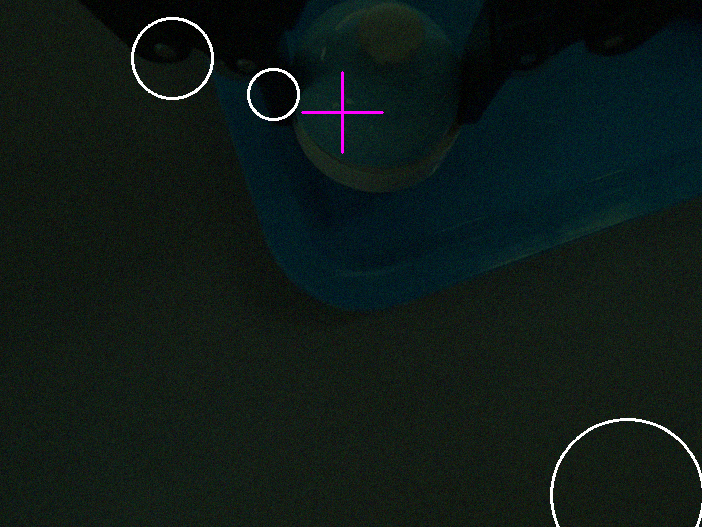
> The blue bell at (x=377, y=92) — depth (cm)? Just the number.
12.9
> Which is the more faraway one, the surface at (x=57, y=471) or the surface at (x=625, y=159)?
surface at (x=625, y=159)
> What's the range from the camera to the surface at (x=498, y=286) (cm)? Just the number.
18.5
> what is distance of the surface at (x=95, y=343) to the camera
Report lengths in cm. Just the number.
16.6
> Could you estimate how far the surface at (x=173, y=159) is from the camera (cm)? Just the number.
18.4
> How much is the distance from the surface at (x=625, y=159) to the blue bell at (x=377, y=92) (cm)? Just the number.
14.4
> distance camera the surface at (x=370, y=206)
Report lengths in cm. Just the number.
18.5
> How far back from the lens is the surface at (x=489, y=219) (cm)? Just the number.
18.7
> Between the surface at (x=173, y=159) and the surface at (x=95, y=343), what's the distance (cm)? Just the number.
8.2
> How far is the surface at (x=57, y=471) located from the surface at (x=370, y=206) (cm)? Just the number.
15.8
